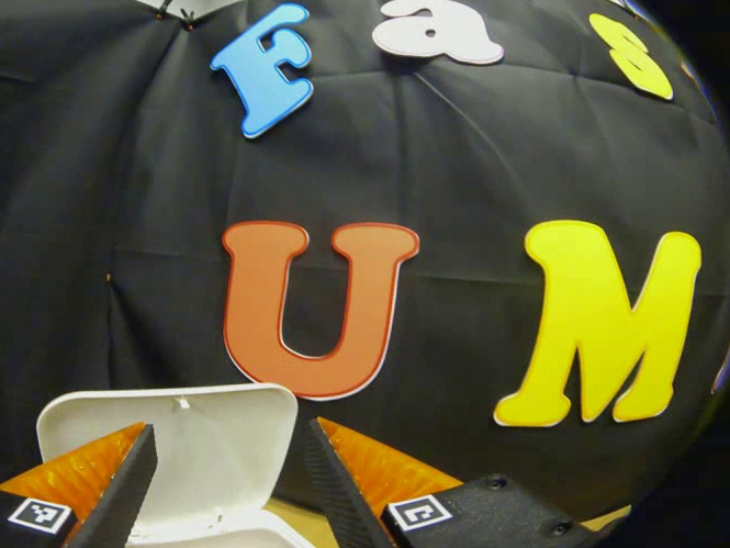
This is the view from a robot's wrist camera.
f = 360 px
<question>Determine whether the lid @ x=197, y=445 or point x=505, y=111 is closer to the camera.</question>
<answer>The lid @ x=197, y=445.</answer>
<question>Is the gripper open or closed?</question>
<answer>The gripper is open.</answer>
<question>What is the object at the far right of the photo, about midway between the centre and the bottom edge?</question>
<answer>It is a yellow cut-out of the letter M.</answer>
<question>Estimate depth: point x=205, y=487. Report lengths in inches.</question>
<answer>8.0 inches.</answer>
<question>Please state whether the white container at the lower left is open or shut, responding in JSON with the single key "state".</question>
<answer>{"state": "open"}</answer>
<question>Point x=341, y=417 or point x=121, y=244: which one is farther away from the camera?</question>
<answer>Point x=121, y=244.</answer>
